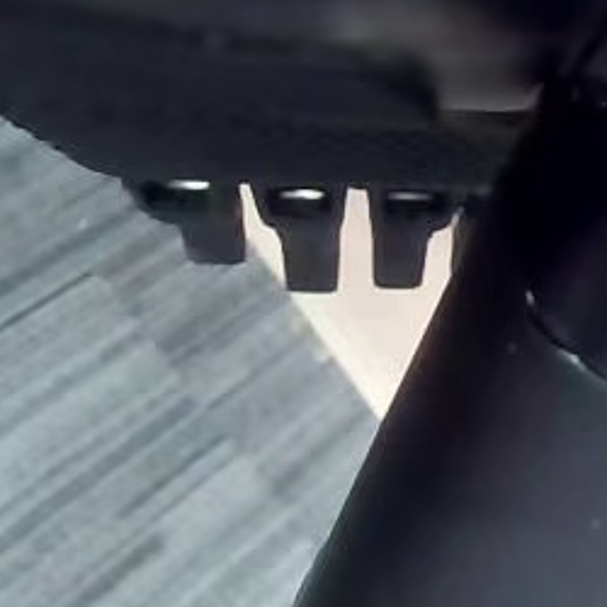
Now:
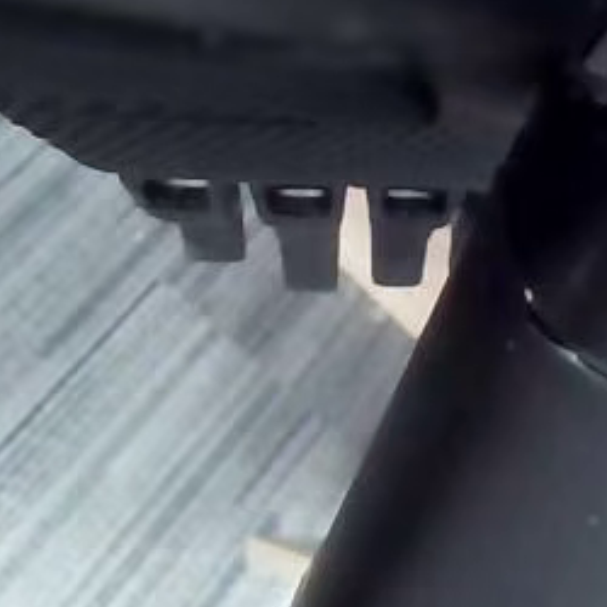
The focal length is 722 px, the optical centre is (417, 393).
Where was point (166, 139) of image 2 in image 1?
on the gripper
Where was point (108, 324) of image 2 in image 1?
[28, 302]
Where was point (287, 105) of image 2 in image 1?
on the gripper
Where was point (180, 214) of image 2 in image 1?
on the gripper
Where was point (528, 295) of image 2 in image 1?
on the gripper
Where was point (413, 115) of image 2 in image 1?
on the gripper
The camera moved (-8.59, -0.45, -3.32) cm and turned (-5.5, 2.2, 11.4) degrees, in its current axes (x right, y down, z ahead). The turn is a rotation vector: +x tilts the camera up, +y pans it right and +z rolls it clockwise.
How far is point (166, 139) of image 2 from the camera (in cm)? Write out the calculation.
Match in image 1: it moves with the camera, so can't triangulate
Depth by eye ~ 7.8 cm
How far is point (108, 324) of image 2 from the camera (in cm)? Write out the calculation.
Match in image 1: (28, 302)
Lens distortion: small
With the camera's turn undone = (28, 302) rotated by (5.5, -2.2, -11.4) degrees = (-31, 313)
Shift in x = -31 - 108 = -139 px
Pixels from centre = -31 - 417 = -448 px
Depth = (focal length * move right - pixels from centre * move ahead) / shift = (722 * (-8.59) - (-448) * (-3.32)) / (-139) = (-6201.98 - 1487.36) / (-139) = -7689.34 / (-139) = 55.3 cm
